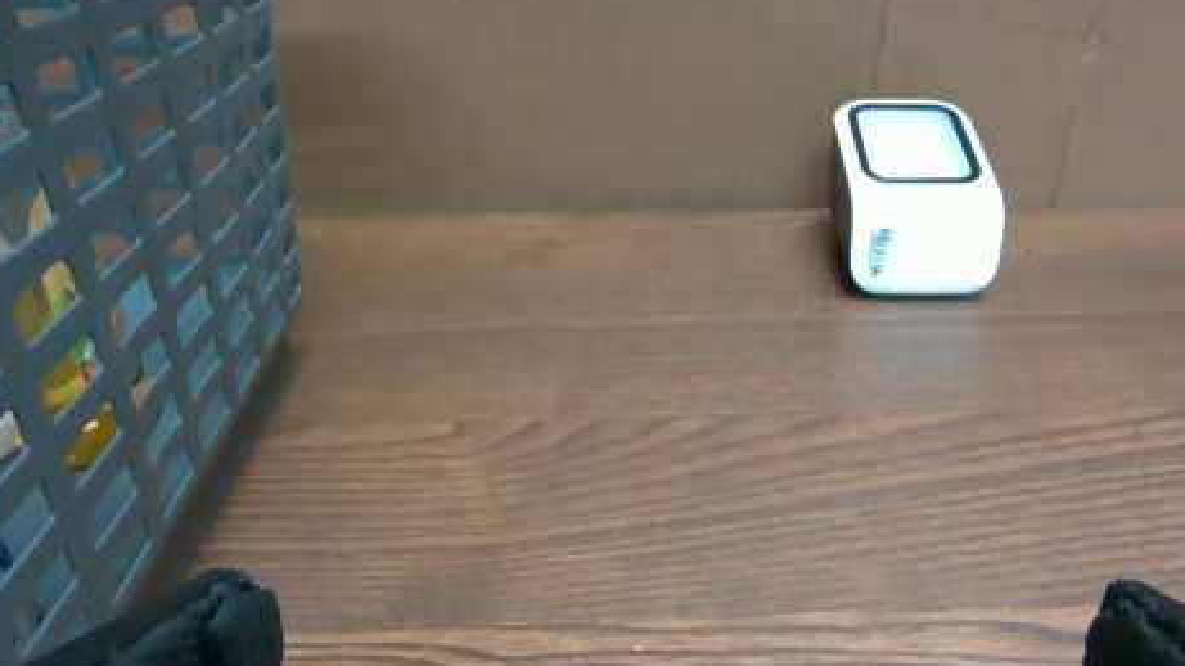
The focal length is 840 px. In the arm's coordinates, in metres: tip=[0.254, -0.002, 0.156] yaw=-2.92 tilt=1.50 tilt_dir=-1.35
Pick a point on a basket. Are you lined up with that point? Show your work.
Basket: pixel (160, 245)
Spot straight below the gripper: below the picture
Error right in the picture ≈ -0.165 m
Error up in the picture ≈ 0.180 m
Picture right, in the arm's axes = (cos(yaw), sin(yaw)) = (cos(-2.92), sin(-2.92)) = (-0.976, -0.220)
Picture up, in the arm's axes = (-sin(yaw), cos(yaw)) = (0.220, -0.976)
Move = error right × picture right + error up × picture up = -0.165 × (-0.976, -0.220) + 0.180 × (0.220, -0.976) = (0.201, -0.139) m
Goal = tip + move = (0.254, -0.002) + (0.201, -0.139) = (0.455, -0.141) m
Distance to move = √(0.201² + (-0.139)²) = 0.244 m
Lined up (within 0.02 m)? 0.244 ≥ 0.02, so no
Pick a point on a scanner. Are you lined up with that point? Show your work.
Scanner: pixel (921, 199)
Spot straight below the gripper: below the picture
Error right in the picture ≈ 0.145 m
Error up in the picture ≈ 0.389 m
Picture right, in the arm's axes = (cos(yaw), sin(yaw)) = (cos(-2.92), sin(-2.92)) = (-0.976, -0.220)
Picture up, in the arm's axes = (-sin(yaw), cos(yaw)) = (0.220, -0.976)
Move = error right × picture right + error up × picture up = 0.145 × (-0.976, -0.220) + 0.389 × (0.220, -0.976) = (-0.056, -0.412) m
Goal = tip + move = (0.254, -0.002) + (-0.056, -0.412) = (0.198, -0.414) m
Distance to move = √((-0.056)² + (-0.412)²) = 0.416 m
Lined up (within 0.02 m)? 0.416 ≥ 0.02, so no
